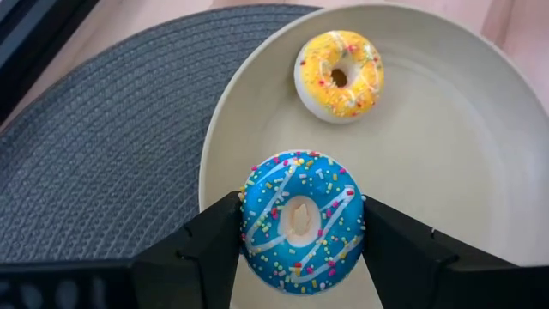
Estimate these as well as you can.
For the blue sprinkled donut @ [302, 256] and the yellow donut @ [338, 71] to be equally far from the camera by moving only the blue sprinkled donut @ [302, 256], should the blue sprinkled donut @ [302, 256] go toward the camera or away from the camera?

Away from the camera.

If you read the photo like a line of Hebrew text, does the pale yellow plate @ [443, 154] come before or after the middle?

Before.

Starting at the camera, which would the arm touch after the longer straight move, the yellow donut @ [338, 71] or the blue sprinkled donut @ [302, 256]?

The yellow donut.

